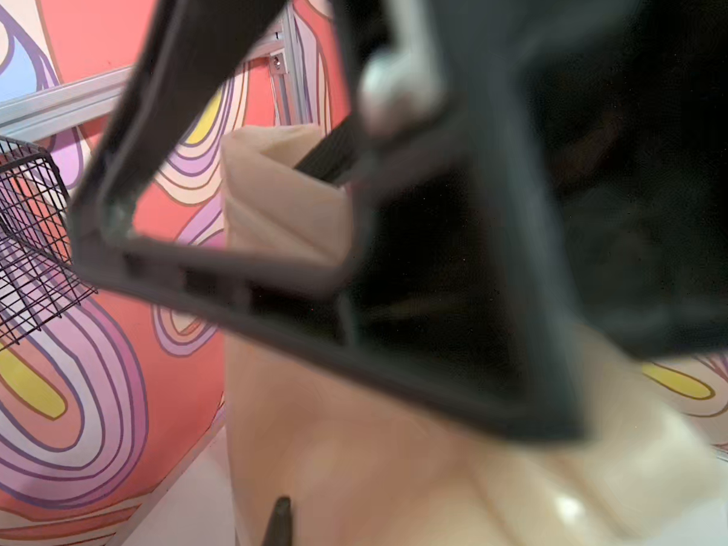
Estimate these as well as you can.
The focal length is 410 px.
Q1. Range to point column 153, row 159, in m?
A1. Approx. 0.070 m.

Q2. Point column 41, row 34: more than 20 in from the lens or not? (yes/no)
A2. No.

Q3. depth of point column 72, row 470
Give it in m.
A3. Approx. 0.419 m.

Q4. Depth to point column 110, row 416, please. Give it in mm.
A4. Approx. 454 mm.

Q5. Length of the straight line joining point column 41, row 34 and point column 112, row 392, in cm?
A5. Approx. 36.4 cm.

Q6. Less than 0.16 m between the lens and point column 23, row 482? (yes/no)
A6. No.

